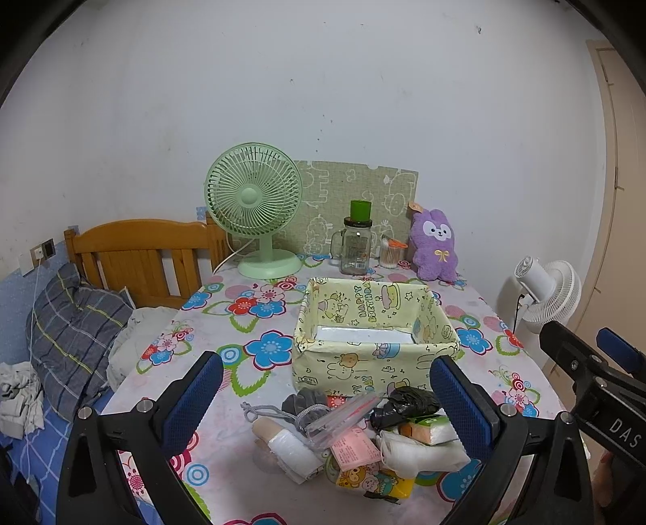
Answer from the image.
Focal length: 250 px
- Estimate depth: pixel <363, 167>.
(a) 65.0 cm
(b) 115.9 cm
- (a) 65.0 cm
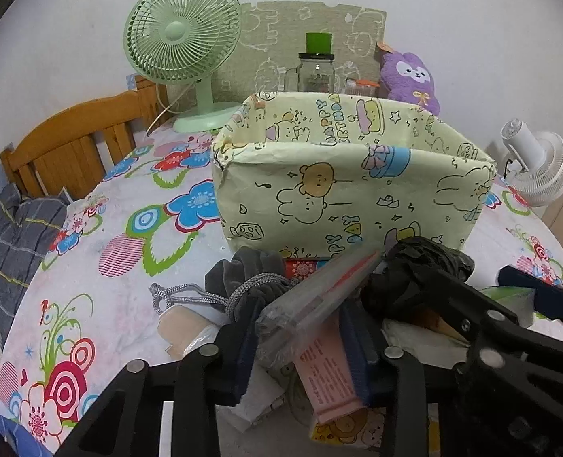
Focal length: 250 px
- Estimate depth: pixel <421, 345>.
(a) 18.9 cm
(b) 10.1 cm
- (b) 10.1 cm
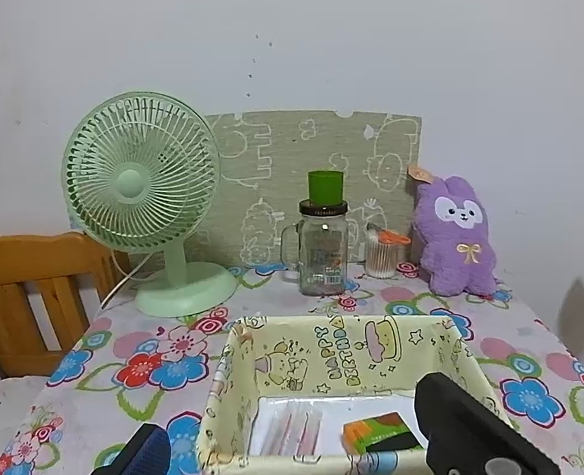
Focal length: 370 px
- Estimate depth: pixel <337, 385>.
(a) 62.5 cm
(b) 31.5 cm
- (b) 31.5 cm
